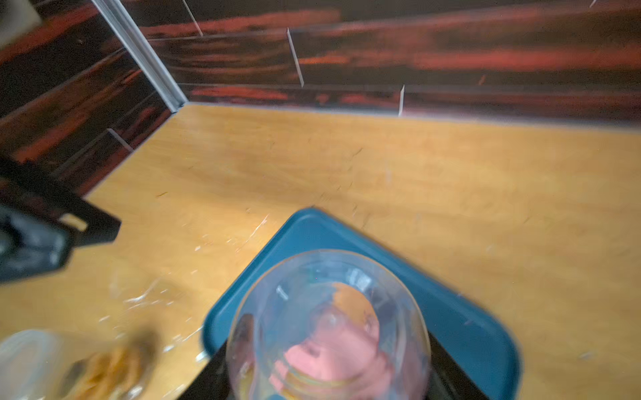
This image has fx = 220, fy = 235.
Operator: From this vantage point, how far off is the surface at [138, 201]?
Robot: 18.1 inches
Operator: distance between the surface at [227, 150] and the surface at [223, 239]?
Robot: 8.7 inches
Operator: Next, the distance between the surface at [333, 42] and the surface at [459, 322].
Robot: 18.2 inches
Operator: For the surface at [353, 108] and the surface at [223, 239], how much farther from the camera is the first?
Robot: 5.9 inches
Operator: If you stretched a string from the surface at [353, 108] straight to the surface at [195, 296], how long would it be?
Robot: 18.0 inches
Operator: Distance of the surface at [333, 42] from camera < 30 inches? Write 1 for yes and 0 for no.
Robot: 1
Operator: checking depth order, the surface at [195, 296] or the surface at [227, 150] nearer the camera?
Robot: the surface at [195, 296]
